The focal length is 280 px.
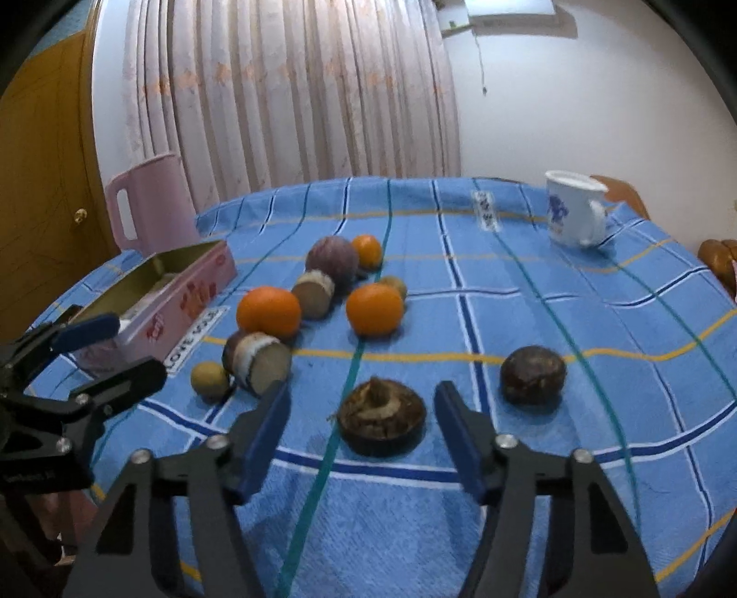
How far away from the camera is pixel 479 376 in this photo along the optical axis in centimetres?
15.2

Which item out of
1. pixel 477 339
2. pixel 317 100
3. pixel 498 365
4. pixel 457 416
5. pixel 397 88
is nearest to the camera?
pixel 457 416

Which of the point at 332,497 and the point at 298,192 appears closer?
the point at 332,497

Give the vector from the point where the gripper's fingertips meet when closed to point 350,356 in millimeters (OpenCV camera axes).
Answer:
(-7, -10, 54)

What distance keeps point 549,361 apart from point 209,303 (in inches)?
11.86

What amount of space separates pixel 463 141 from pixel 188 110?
2292mm

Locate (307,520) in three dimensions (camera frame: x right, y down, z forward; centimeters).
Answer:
(-2.2, 8.7, 9.5)

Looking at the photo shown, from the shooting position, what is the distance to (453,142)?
2065 mm

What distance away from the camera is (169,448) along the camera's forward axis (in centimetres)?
12.5

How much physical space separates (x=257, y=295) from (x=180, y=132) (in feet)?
3.825

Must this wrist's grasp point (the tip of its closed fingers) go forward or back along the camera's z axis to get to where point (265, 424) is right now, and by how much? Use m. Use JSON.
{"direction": "back", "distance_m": 0.044}

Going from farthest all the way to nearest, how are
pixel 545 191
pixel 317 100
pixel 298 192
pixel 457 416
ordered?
pixel 317 100, pixel 298 192, pixel 545 191, pixel 457 416

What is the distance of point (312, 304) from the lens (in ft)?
0.718

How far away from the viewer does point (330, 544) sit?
0.277ft

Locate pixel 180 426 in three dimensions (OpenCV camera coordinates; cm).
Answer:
(-11.1, 6.9, 13.9)

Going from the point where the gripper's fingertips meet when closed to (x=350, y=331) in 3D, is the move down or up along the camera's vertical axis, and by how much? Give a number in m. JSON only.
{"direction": "up", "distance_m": 0.025}

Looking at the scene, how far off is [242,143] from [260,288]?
120.7cm

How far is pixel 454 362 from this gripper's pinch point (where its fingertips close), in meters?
0.067

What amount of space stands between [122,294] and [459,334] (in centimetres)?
39.3

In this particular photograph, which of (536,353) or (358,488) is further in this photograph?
(536,353)

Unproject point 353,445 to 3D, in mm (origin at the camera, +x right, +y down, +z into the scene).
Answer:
(-3, 61, 122)

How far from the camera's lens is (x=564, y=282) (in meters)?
0.228

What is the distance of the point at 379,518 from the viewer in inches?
3.70

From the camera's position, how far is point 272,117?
1.085 m

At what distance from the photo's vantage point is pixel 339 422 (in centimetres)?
12.6
